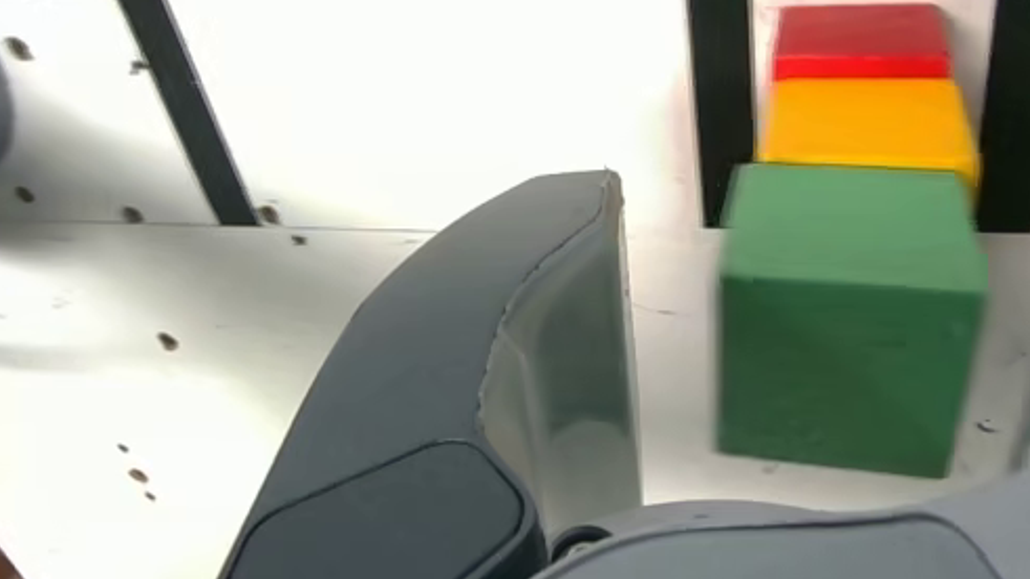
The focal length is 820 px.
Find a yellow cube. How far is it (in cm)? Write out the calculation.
Location: (840, 122)
Opposite edges: (770, 106), (973, 138)
Size in the image = √((973 - 770)² + (138 - 106)²) = 206 px
Real size ≈ 4.0 cm
Depth = focal length × real size / size in the image = 820 × 4.0 / 206 = 15.9 cm
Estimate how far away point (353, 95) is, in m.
0.27
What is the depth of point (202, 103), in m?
0.28
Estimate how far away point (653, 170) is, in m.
0.26
